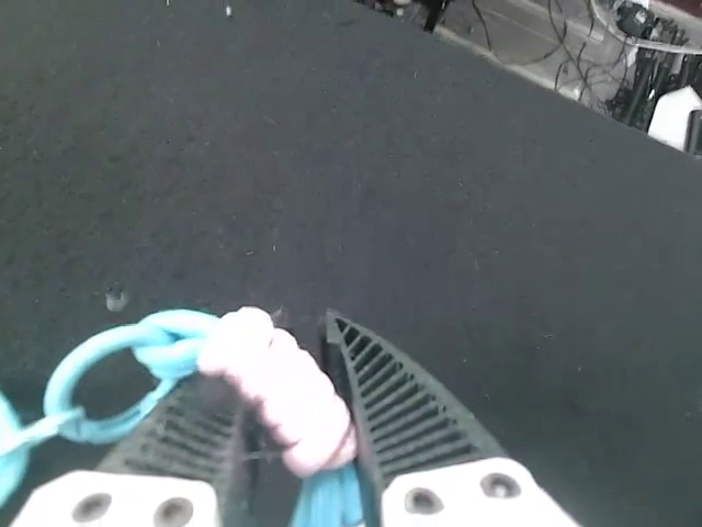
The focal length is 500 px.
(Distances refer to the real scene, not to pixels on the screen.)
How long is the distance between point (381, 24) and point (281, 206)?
15.3 cm

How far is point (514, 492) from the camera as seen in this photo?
76mm

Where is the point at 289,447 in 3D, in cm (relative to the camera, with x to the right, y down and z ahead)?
(-1.1, 3.8, 10.0)

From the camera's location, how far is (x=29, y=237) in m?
0.270

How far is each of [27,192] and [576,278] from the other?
1.049 ft

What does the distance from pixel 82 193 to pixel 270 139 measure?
0.364ft

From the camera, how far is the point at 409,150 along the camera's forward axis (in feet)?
1.032

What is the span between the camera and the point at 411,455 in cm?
8.4

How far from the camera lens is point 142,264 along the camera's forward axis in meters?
0.273

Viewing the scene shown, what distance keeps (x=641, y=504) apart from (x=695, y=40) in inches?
50.27

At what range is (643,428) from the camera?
276mm

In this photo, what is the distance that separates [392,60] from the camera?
1.100ft

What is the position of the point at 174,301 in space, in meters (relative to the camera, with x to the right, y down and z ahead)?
(-0.092, 0.024, 0.269)

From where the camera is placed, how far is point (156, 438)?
8.4 centimetres

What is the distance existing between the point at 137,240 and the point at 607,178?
29.1 centimetres

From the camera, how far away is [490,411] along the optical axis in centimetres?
26.9

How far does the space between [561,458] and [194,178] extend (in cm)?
25.6

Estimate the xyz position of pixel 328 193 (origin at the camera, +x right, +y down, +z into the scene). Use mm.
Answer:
(-10, -38, 300)
